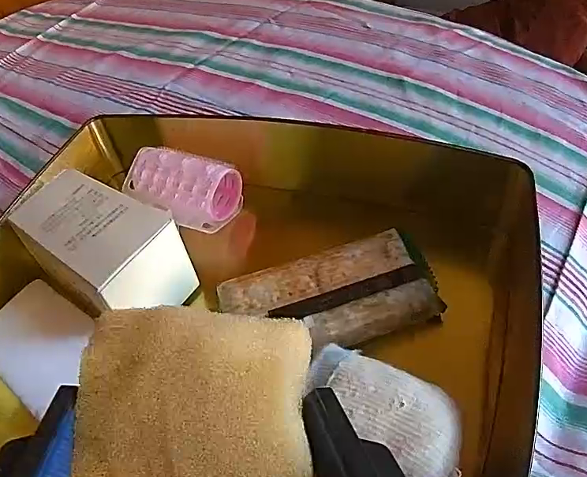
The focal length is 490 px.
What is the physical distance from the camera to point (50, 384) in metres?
0.199

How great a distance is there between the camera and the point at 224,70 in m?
0.421

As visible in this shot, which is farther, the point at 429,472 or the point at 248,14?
the point at 248,14

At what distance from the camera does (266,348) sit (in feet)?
0.360

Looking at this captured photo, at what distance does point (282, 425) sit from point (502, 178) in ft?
0.627

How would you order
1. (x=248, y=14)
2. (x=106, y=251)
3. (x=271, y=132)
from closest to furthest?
(x=106, y=251)
(x=271, y=132)
(x=248, y=14)

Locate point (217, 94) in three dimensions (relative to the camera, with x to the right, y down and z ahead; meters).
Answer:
(-0.061, -0.122, 0.394)

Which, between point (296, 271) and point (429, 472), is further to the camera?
point (296, 271)

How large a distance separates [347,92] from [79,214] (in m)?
0.233

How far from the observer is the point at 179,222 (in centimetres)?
27.5

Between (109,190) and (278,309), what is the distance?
4.28 inches

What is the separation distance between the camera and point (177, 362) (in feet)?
0.342

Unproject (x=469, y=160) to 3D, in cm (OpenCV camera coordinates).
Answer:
(9.2, -4.0, 23.9)

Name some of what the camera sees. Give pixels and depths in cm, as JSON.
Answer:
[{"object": "white knitted sock roll", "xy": [394, 411], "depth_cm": 16.3}, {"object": "flat tan rectangular sponge", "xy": [196, 443], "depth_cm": 9.3}, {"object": "gold-coloured square metal tin", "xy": [520, 270], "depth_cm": 21.0}, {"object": "patterned sachet", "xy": [330, 285], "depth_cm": 22.9}]

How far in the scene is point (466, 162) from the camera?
0.240m

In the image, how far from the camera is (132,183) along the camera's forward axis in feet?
0.927

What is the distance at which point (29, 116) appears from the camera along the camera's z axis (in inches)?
16.65
